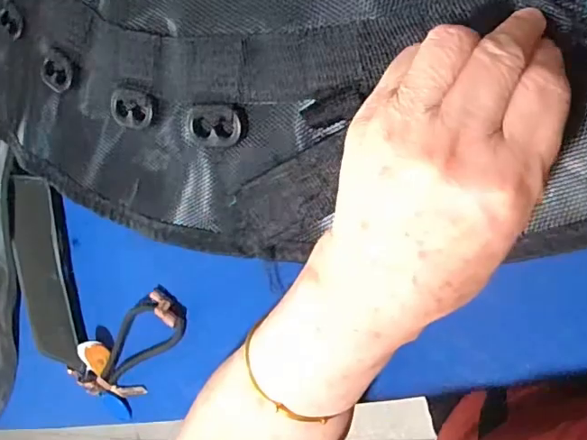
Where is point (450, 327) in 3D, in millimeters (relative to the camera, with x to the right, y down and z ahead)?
(82, 57, 278)

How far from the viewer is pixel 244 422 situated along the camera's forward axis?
0.949 ft

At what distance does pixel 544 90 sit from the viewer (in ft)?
0.592

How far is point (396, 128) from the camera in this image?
0.633 ft

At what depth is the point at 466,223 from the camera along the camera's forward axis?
0.184m

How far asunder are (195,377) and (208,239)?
4.59 inches

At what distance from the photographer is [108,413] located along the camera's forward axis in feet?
1.512

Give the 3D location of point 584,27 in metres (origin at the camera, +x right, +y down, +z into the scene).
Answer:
(0.122, -0.091, 0.211)

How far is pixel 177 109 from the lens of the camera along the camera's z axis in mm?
325

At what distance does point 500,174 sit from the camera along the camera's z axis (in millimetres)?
175

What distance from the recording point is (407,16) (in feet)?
0.807

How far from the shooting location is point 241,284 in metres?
0.343

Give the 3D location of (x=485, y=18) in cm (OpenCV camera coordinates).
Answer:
(8.1, -9.5, 23.1)
